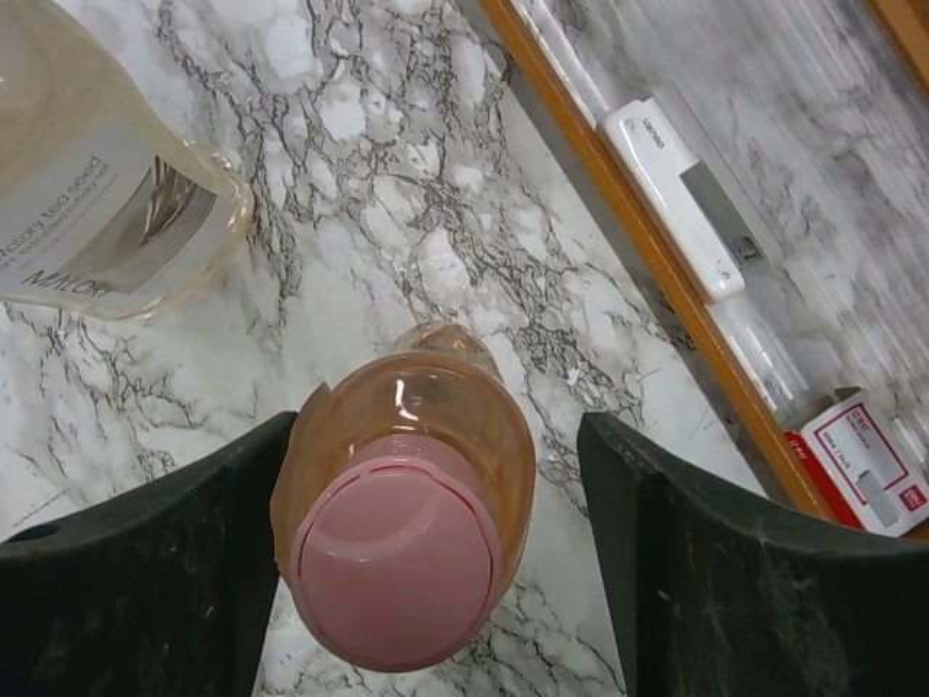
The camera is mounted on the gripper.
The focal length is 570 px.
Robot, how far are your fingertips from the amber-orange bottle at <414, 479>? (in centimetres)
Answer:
6.7
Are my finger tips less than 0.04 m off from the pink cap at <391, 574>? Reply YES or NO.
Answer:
NO
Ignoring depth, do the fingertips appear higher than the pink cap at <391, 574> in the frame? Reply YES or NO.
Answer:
YES
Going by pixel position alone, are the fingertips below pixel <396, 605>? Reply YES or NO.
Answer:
NO
